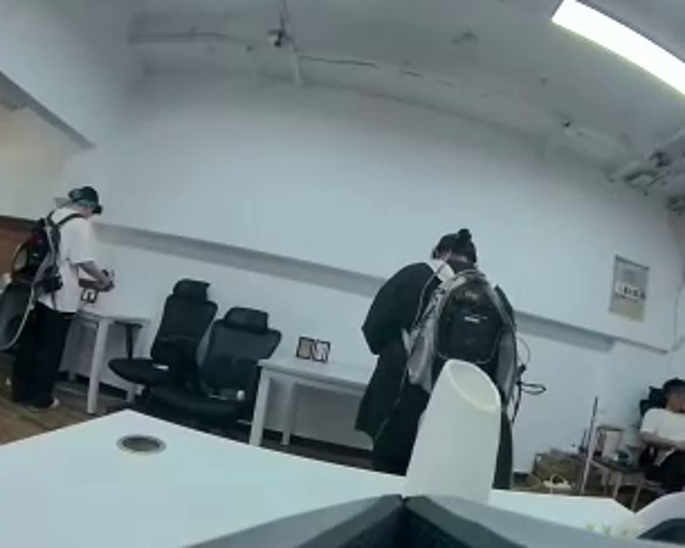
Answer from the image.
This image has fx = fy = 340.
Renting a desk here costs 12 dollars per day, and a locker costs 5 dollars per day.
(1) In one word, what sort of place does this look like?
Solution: Office
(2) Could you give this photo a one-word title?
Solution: Backpacks
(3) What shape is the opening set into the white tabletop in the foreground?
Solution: Round, like an oval here
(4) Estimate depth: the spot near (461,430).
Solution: 22cm.
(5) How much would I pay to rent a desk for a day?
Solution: Renting a desk costs 12 dollars per day.
